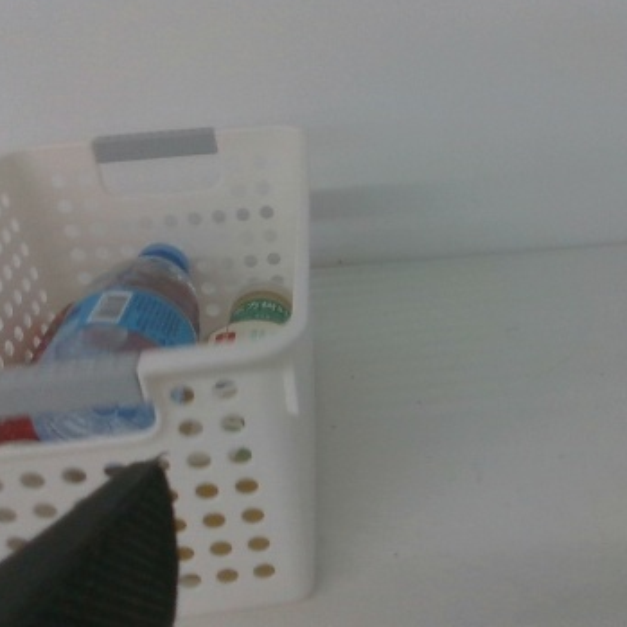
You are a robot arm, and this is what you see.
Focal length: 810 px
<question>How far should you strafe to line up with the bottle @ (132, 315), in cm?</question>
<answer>12.6 cm to the left</answer>
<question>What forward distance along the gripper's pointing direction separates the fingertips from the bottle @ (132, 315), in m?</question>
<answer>0.248 m</answer>
